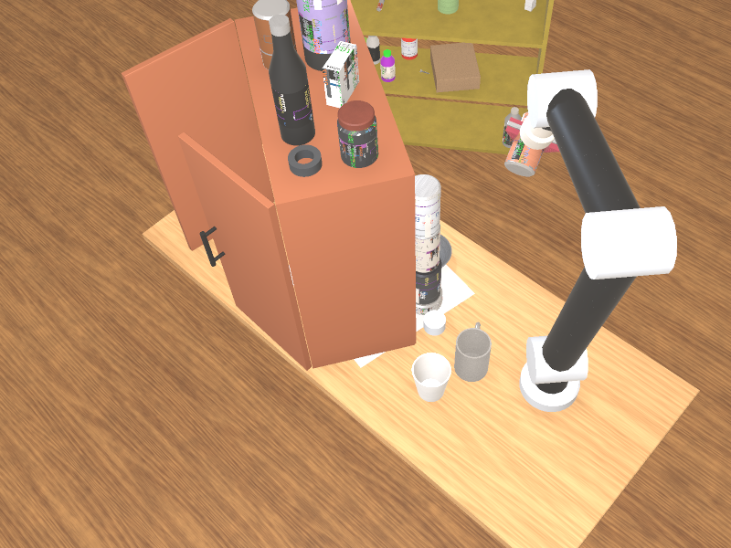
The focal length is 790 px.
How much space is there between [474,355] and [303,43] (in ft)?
2.430

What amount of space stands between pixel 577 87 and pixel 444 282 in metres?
0.616

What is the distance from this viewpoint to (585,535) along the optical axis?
1.475 meters

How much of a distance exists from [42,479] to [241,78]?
156.7 cm

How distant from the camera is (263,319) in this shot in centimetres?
171.0

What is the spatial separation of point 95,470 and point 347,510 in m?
0.822

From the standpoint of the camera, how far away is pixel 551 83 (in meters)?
1.346

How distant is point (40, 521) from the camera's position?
243.9cm

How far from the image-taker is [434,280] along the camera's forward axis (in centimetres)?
168.4

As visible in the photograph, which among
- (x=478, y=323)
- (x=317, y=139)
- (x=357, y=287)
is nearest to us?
(x=317, y=139)

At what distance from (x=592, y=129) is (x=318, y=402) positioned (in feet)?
5.291

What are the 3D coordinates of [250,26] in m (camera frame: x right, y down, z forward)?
(-0.224, -0.485, 1.546)

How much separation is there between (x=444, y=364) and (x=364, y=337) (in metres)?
0.178

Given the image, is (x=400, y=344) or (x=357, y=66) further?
(x=400, y=344)

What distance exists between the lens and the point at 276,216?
129.9 centimetres

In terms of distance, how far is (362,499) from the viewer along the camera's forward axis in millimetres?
2423

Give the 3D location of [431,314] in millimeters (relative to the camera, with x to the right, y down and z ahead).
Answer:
(146, 90, 1743)

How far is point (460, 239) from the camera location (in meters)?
1.897

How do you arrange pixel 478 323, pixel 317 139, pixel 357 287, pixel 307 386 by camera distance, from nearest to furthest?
pixel 317 139
pixel 357 287
pixel 478 323
pixel 307 386

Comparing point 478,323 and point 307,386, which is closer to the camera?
point 478,323

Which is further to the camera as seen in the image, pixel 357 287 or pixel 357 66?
pixel 357 287

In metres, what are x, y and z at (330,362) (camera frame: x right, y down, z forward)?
(-0.076, 0.191, 1.709)

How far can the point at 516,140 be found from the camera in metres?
1.634
